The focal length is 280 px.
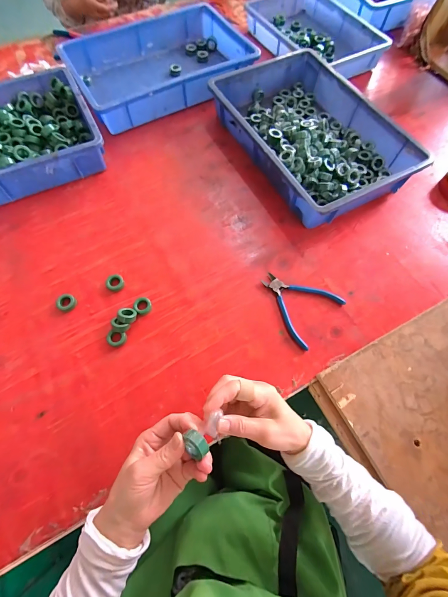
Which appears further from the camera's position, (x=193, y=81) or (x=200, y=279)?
(x=193, y=81)

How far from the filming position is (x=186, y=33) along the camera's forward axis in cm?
81.1

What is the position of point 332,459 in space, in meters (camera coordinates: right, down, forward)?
(0.127, 0.189, 0.328)

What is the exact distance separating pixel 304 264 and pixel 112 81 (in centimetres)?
73.3

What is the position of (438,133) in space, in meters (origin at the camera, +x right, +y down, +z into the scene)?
(0.540, -0.418, 0.707)

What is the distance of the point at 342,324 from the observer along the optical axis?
501mm

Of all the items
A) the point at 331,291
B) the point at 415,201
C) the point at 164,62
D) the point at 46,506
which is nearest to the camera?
the point at 46,506

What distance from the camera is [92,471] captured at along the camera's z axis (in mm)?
406

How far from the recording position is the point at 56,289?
1.697ft

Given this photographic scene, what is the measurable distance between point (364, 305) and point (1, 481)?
2.087ft

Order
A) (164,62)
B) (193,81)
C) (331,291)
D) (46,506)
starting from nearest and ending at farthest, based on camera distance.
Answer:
(46,506)
(331,291)
(193,81)
(164,62)

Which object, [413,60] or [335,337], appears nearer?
[335,337]

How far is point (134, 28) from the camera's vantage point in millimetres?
745

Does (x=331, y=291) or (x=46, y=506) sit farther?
(x=331, y=291)

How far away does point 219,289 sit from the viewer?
0.522m

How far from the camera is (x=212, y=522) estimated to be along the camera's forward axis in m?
0.406

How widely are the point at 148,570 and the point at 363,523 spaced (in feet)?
1.037

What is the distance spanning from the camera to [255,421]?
0.317m

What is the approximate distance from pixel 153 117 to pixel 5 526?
32.43 inches

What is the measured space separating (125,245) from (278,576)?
1.893 feet

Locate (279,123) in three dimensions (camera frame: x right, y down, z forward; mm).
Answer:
(124, -390, 626)

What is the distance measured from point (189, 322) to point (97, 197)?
1.165 ft

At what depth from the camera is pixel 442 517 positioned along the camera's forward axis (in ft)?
1.263
